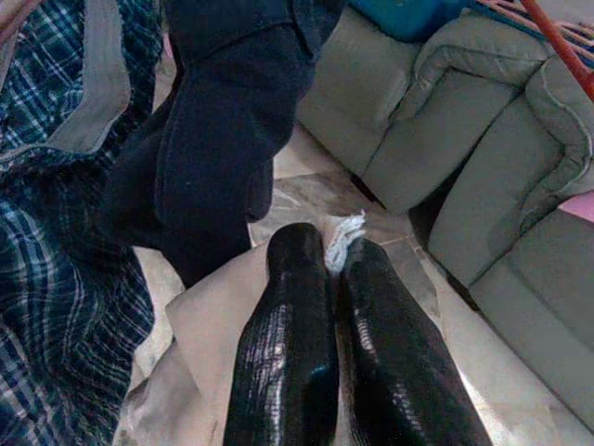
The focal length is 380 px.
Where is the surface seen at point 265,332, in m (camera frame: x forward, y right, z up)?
(0.061, -0.006, -0.018)

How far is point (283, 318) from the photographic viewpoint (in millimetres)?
62

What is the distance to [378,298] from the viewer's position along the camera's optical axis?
0.067 m

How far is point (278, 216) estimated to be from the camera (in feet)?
3.318

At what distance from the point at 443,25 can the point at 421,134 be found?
24.6 centimetres

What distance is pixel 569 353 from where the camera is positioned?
78.5 centimetres

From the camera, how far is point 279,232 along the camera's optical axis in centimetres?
8.8

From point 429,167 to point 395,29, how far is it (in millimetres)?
336

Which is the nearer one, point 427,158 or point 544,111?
point 544,111

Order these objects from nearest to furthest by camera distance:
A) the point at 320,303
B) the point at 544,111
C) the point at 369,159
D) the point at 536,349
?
the point at 320,303 → the point at 544,111 → the point at 536,349 → the point at 369,159

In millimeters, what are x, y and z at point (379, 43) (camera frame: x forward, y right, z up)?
(901, 187, 430)

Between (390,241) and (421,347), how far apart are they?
3.395ft

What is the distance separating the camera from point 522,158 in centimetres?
75.6

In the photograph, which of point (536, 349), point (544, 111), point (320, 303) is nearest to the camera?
point (320, 303)

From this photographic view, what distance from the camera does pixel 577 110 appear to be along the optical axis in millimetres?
655

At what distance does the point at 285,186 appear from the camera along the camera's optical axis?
1.098m

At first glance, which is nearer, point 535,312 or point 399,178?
point 535,312

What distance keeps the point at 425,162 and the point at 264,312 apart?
93.3 cm

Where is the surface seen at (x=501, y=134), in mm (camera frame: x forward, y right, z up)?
(780, 417, 183)

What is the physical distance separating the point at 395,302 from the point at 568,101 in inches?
30.91

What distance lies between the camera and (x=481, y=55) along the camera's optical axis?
0.755 m

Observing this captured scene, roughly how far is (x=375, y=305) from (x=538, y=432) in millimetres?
1025

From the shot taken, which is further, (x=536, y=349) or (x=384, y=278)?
(x=536, y=349)
